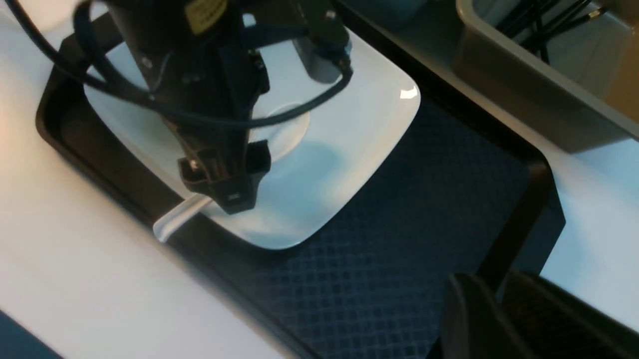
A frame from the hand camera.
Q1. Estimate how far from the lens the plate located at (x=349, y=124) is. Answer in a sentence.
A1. It's roughly 16.8 inches from the lens.

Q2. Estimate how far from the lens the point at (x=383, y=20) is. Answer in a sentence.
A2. It's roughly 18.9 inches from the lens.

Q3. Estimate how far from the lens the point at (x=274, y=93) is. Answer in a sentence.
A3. It's roughly 16.8 inches from the lens.

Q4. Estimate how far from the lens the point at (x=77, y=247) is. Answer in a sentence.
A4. It's roughly 13.7 inches from the lens.

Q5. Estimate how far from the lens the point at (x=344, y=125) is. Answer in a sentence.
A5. It's roughly 16.8 inches from the lens.

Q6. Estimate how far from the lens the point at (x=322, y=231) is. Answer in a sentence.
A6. It's roughly 15.2 inches from the lens.

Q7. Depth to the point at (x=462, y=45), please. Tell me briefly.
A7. 17.5 inches from the camera.

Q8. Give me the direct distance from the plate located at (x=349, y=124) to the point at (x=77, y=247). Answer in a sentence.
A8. My estimate is 9.8 inches.

